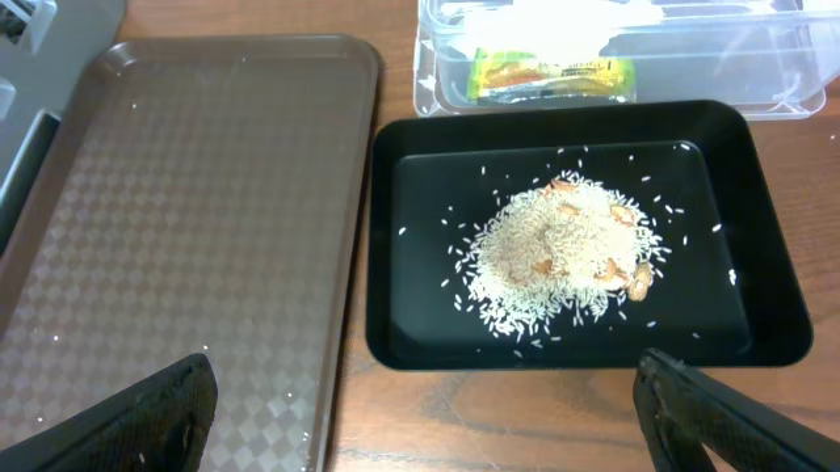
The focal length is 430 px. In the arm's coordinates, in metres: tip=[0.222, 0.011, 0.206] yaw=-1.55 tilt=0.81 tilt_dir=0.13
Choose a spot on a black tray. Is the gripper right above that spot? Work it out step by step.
Black tray: at (433, 184)
Going straight down, the gripper lands at: (452, 397)
Error right in the picture ≈ -0.012 m
Error up in the picture ≈ 0.164 m
Picture right, in the arm's axes = (cos(yaw), sin(yaw)) = (cos(-1.55), sin(-1.55)) = (0.021, -1.000)
Picture up, in the arm's axes = (-sin(yaw), cos(yaw)) = (1.000, 0.021)
Move = error right × picture right + error up × picture up = -0.012 × (0.021, -1.000) + 0.164 × (1.000, 0.021) = (0.164, 0.015) m
Goal = tip + move = (0.222, 0.011) + (0.164, 0.015) = (0.386, 0.026) m
Length of the move = √(0.164² + 0.015²) = 0.165 m
Lined up (within 0.02 m)? 0.165 ≥ 0.02, so no
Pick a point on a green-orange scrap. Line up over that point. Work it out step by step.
Green-orange scrap: at (549, 76)
Going straight down, the gripper lands at: (452, 397)
Error right in the picture ≈ 0.084 m
Error up in the picture ≈ 0.239 m
Picture right, in the arm's axes = (cos(yaw), sin(yaw)) = (cos(-1.55), sin(-1.55)) = (0.021, -1.000)
Picture up, in the arm's axes = (-sin(yaw), cos(yaw)) = (1.000, 0.021)
Move = error right × picture right + error up × picture up = 0.084 × (0.021, -1.000) + 0.239 × (1.000, 0.021) = (0.241, -0.079) m
Goal = tip + move = (0.222, 0.011) + (0.241, -0.079) = (0.463, -0.068) m
Length of the move = √(0.241² + (-0.079)²) = 0.254 m
Lined up before moving (within 0.02 m)? 0.254 ≥ 0.02, so no
